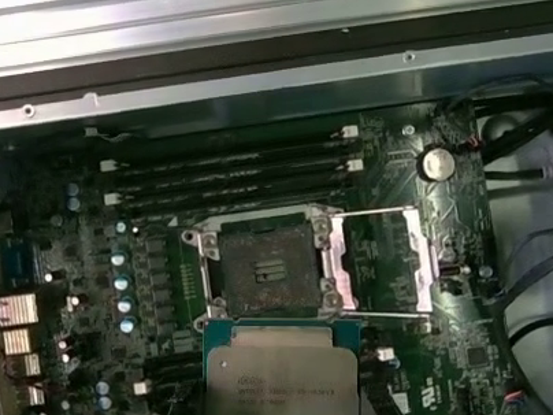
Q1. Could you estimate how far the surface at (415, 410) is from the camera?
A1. 13.7 inches.

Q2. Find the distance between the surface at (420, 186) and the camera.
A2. 13.6 inches.

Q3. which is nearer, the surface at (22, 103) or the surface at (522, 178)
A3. The surface at (22, 103).

